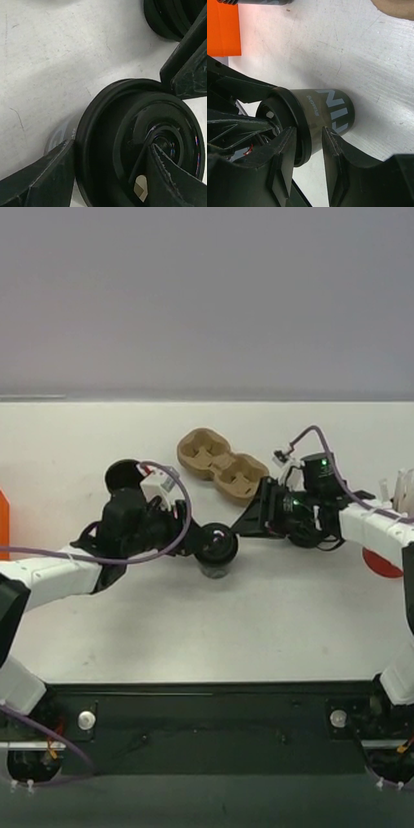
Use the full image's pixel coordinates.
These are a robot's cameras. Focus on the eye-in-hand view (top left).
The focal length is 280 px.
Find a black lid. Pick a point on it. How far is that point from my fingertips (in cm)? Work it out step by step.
Where the fingertips would meet: pixel (109, 148), depth ≈ 14.9 cm
Black lid: pixel (113, 131), depth ≈ 13.4 cm
Ahead = object depth - fingertip depth = 13.4 - 14.9 = -1.5 cm
Right of the fingertips ≈ 0.3 cm
Down from the fingertips ≈ -1.0 cm
Straight-line distance = √(ahead² + right² + down²) = √((-1.5)² + 0.3² + (-1.0)²) = 1.8 cm
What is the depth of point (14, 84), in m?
0.22
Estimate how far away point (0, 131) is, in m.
0.21
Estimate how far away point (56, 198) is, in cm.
10.8
